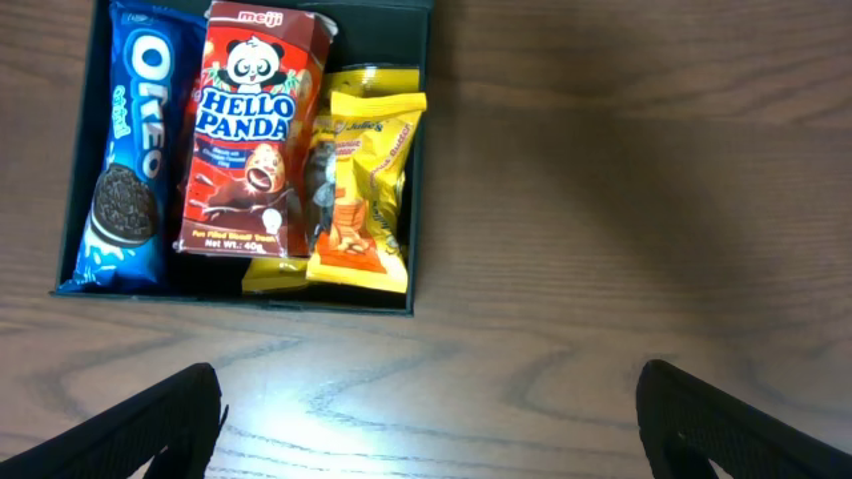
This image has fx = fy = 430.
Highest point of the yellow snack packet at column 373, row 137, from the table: 4 inches
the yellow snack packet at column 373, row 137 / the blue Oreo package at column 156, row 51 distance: 5 inches
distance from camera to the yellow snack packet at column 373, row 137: 9 inches
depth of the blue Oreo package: 10 inches
